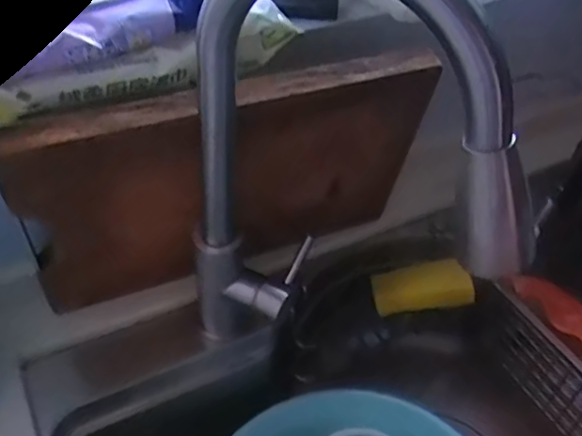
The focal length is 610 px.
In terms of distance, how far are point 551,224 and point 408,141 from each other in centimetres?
35.9

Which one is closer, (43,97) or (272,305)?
(43,97)

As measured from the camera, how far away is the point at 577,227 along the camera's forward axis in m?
0.839

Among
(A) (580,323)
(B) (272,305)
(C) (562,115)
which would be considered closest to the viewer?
(B) (272,305)

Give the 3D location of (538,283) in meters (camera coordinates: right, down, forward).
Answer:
(0.274, 0.073, 0.663)

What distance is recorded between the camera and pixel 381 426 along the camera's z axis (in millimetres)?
672

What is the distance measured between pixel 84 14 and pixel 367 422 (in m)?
0.494

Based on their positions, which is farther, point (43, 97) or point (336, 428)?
point (336, 428)

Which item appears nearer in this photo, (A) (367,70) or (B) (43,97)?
(B) (43,97)

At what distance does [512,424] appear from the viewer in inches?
31.19

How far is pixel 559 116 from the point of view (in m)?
0.873

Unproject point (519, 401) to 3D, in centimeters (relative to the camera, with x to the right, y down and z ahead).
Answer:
(29.7, 23.9, 77.8)

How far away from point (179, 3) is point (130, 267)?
0.262 meters

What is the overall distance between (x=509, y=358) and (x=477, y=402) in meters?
0.101

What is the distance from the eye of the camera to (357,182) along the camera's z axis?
25.75 inches

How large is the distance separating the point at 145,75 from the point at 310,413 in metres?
0.409

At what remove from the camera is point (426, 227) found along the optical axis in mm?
741

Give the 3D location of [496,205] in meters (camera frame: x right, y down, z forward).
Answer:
(0.129, -0.008, 0.376)

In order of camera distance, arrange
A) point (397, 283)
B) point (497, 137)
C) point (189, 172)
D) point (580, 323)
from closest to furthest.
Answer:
1. point (497, 137)
2. point (189, 172)
3. point (580, 323)
4. point (397, 283)

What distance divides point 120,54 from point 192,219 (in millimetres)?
171

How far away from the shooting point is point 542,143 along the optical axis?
0.936 meters

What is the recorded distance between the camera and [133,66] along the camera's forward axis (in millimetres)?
459

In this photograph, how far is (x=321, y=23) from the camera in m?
0.600
